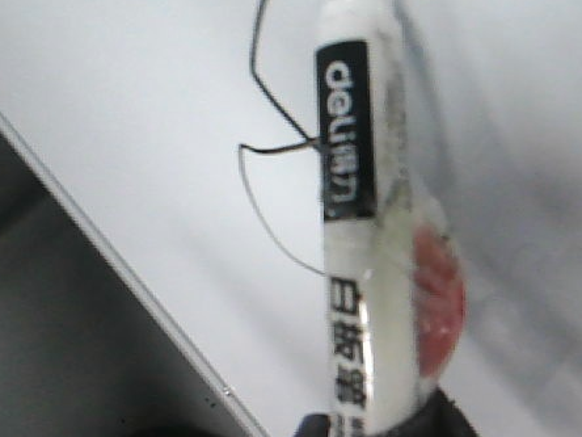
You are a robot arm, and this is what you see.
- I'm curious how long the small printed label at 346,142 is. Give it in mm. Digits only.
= 28
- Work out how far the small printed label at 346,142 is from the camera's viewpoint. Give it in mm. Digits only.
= 103
